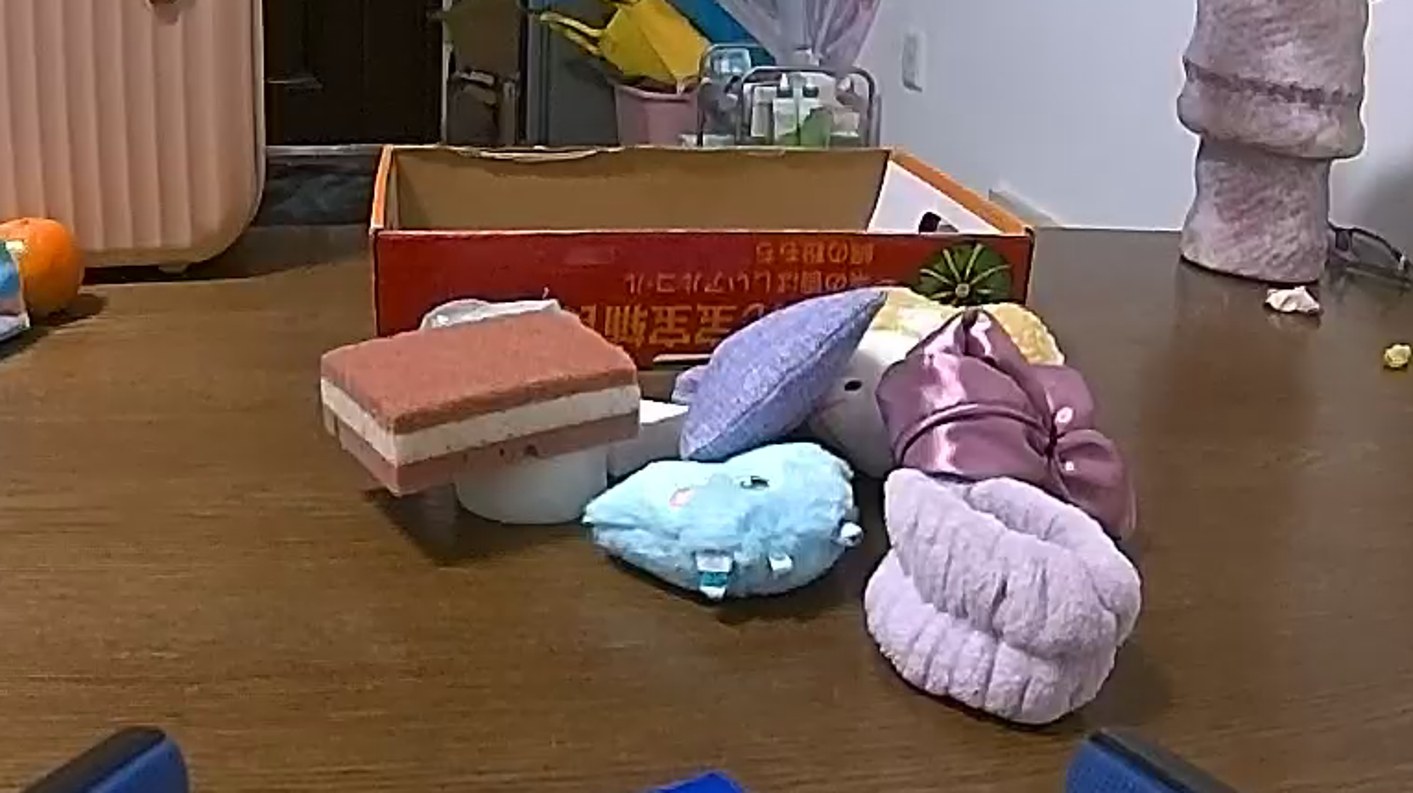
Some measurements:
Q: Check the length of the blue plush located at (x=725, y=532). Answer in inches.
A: Around 3.5 in
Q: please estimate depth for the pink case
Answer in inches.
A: Around 28.9 in
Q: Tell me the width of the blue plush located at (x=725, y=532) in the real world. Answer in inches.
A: Around 1.8 in
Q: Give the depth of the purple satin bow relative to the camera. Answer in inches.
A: Around 17.8 in
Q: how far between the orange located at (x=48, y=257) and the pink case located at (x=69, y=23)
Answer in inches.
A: Around 5.6 in
